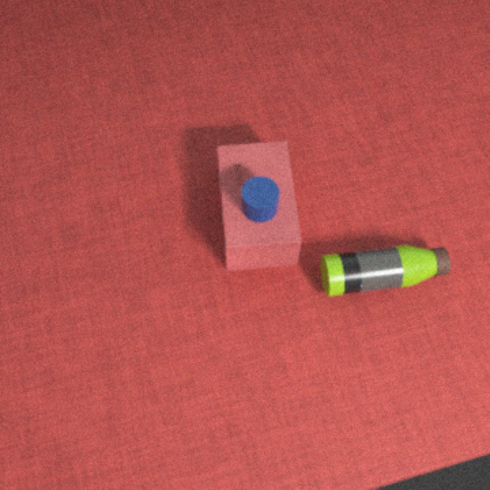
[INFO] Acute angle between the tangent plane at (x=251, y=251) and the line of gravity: 2°
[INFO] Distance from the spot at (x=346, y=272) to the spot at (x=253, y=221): 107 mm
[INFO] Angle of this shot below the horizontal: 63°
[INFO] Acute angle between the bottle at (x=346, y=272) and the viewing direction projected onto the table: 81°
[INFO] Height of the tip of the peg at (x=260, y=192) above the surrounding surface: 29 mm
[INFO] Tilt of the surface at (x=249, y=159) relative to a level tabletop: 0°
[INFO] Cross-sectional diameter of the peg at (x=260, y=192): 38 mm
